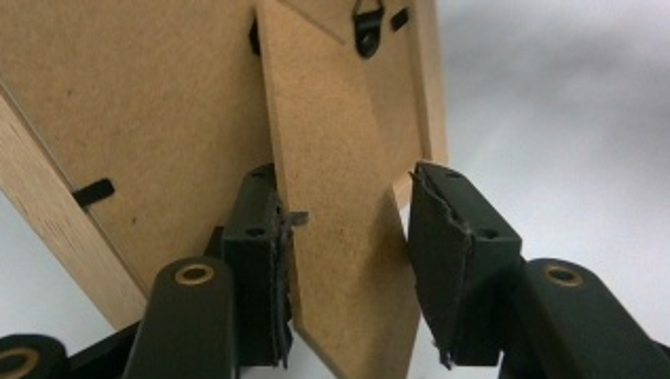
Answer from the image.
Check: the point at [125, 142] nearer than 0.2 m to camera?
yep
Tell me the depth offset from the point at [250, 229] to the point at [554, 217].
0.109 m
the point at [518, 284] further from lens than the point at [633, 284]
nope
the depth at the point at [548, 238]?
0.175 m
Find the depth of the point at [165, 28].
0.107 m
